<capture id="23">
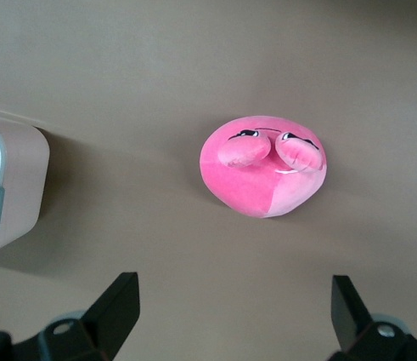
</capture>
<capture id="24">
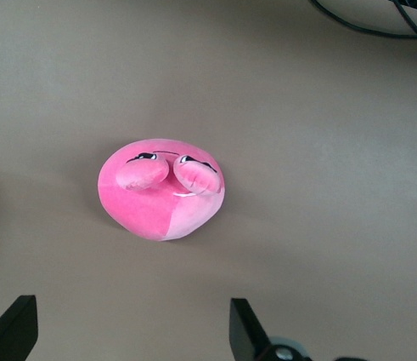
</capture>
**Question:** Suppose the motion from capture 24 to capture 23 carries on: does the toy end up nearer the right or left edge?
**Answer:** right

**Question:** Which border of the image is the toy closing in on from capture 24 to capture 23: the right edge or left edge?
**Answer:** right edge

